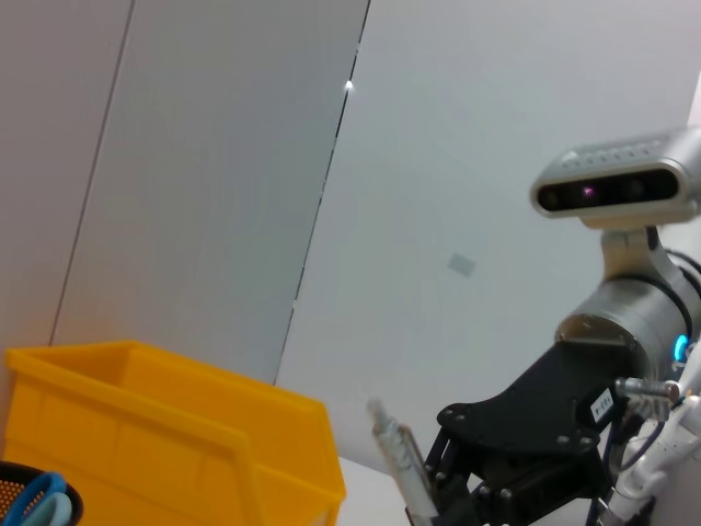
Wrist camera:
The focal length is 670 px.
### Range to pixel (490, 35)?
81.2 centimetres.

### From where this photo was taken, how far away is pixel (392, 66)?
84.4 centimetres.

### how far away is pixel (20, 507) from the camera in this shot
30.6 centimetres.

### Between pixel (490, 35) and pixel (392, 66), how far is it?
12.2 centimetres.

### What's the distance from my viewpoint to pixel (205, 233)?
64.1 centimetres.

